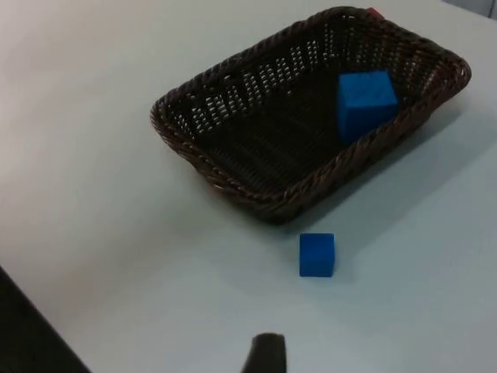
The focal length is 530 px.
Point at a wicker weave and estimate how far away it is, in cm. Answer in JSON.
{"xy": [252, 122], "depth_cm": 58.8}
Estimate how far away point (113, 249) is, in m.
0.49
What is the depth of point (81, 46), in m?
0.72
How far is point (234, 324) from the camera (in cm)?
43.6
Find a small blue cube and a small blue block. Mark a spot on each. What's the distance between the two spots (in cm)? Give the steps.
Small blue cube: pixel (367, 101), depth ~ 51.5 cm
Small blue block: pixel (316, 246), depth ~ 45.0 cm
Gap in the image plane ~ 14.8 cm
Depth gap = 51.5 - 45.0 = 6.5 cm
Straight-line distance = sqrt(gap in the image plane**2 + depth gap**2) = sqrt(14.8**2 + 6.5**2) = 16.2 cm
